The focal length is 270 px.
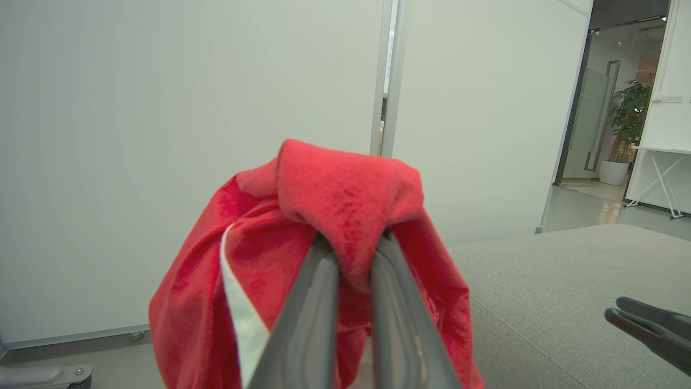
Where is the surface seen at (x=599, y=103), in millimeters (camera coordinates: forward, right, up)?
(3812, 3794, 1248)

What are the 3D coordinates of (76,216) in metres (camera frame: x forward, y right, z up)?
(0.570, -0.615, -0.068)

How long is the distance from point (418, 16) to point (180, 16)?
646mm

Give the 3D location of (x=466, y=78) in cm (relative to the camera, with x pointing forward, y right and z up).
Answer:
(92.1, 41.9, 38.1)

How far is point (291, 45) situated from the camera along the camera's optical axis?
2.209 feet

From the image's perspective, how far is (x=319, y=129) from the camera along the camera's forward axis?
75.9 cm

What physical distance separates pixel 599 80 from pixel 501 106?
432.0 cm

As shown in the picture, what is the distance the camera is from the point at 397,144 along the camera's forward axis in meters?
0.873

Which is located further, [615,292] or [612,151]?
[612,151]

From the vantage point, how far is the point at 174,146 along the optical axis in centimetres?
62.2

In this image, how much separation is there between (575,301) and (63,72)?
3.602ft

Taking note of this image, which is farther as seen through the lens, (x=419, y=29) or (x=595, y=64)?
(x=595, y=64)

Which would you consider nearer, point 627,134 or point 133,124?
point 133,124

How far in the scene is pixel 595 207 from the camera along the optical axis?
2896 millimetres

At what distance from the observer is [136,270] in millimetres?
647

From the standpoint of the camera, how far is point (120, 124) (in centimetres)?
56.8

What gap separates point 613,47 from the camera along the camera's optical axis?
3696 mm

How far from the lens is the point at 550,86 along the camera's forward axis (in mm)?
1109

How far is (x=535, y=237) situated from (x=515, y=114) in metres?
0.545

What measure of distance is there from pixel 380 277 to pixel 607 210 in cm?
395.0

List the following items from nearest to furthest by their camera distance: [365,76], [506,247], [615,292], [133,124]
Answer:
[615,292], [133,124], [506,247], [365,76]

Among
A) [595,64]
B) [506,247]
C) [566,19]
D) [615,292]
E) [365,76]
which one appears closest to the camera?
[615,292]

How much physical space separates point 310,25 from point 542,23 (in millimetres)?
958
